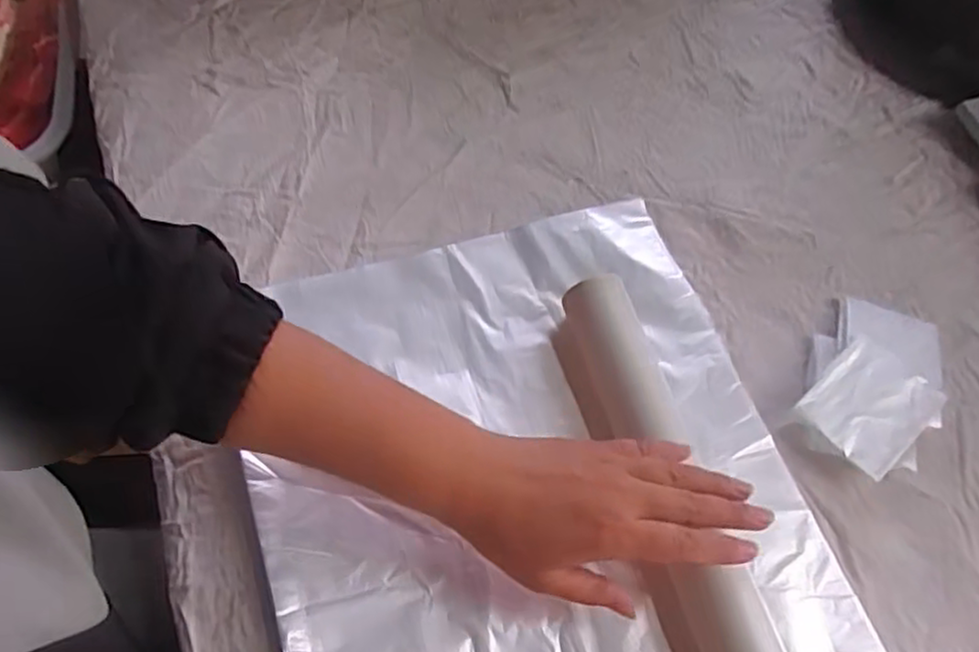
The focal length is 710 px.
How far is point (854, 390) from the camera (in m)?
0.450
